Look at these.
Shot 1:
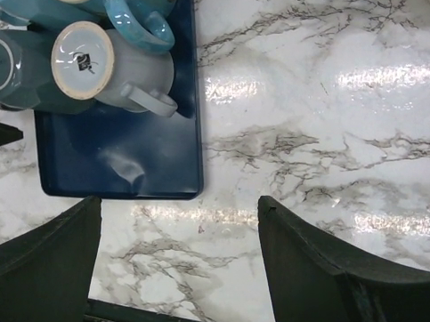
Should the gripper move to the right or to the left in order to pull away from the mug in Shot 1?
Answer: Right.
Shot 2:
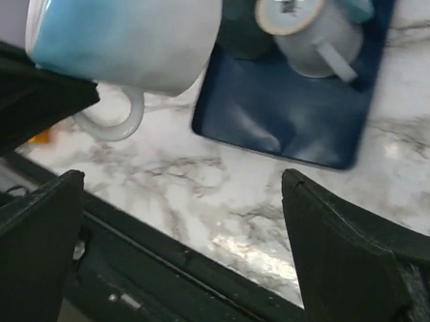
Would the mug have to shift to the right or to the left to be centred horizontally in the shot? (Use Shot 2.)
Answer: Left.
